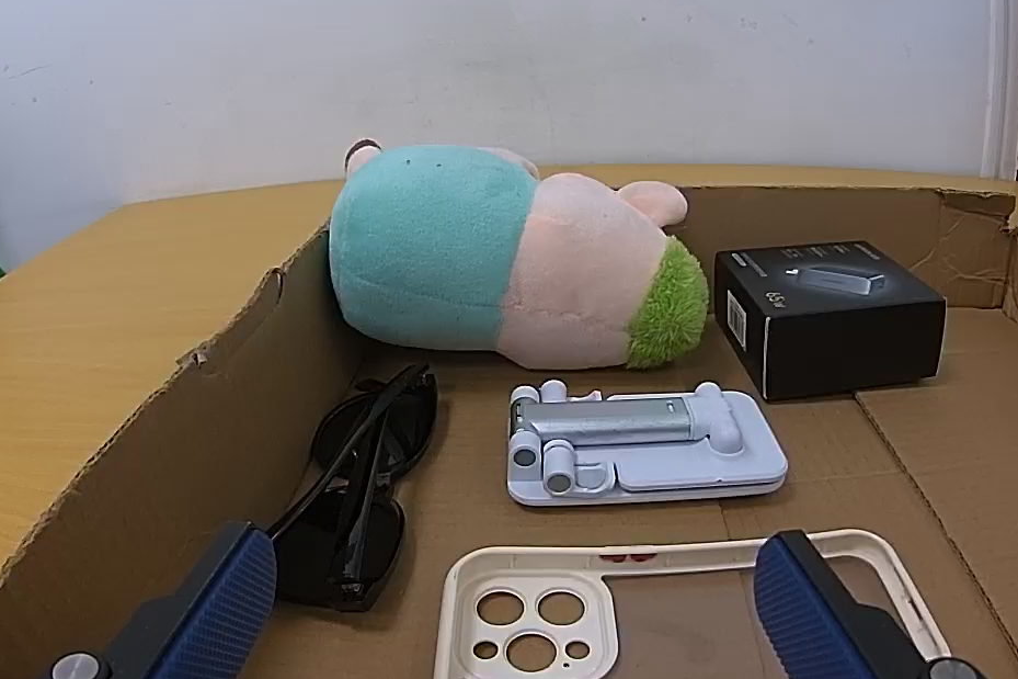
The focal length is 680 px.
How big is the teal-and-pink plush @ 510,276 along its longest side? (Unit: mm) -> 175 millimeters
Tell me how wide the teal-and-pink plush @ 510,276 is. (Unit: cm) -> 9 centimeters
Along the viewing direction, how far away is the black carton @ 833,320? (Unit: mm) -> 284 millimeters
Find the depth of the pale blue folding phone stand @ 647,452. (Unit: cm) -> 25 centimeters
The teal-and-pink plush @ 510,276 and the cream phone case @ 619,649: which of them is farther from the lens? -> the teal-and-pink plush
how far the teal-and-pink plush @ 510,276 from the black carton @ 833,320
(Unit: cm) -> 15 centimeters
